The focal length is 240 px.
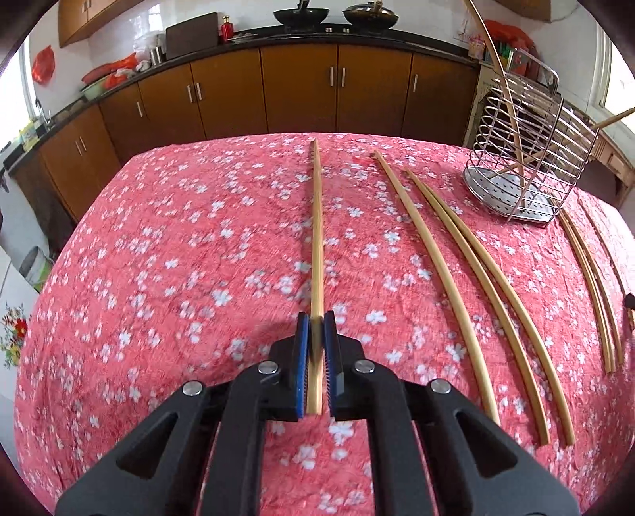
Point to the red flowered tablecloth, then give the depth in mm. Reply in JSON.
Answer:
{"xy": [179, 258], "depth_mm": 157}

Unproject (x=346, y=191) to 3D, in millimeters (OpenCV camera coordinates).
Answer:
(25, -57, 202)

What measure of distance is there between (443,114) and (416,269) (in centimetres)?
139.8

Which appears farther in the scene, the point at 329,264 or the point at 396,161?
the point at 396,161

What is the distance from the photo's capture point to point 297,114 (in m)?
1.137

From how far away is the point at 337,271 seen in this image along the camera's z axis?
15.1 cm

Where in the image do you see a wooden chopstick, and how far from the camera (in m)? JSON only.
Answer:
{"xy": [316, 238], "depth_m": 0.164}

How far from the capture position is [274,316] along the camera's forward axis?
0.132 m

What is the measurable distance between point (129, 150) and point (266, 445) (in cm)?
183.8

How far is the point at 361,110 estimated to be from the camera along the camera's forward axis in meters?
1.110

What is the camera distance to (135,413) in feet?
0.290

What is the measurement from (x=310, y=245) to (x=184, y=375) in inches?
4.46

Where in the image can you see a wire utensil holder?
(520, 159)

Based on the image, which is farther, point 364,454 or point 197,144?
point 197,144

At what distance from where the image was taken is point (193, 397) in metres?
0.057

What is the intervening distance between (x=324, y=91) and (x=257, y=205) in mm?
1161

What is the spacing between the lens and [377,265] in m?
0.154

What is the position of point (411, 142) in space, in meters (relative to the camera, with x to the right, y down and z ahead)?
(0.120, -0.147, 0.271)

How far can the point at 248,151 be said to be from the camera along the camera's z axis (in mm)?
251

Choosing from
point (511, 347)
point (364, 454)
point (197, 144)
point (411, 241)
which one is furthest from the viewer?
point (197, 144)
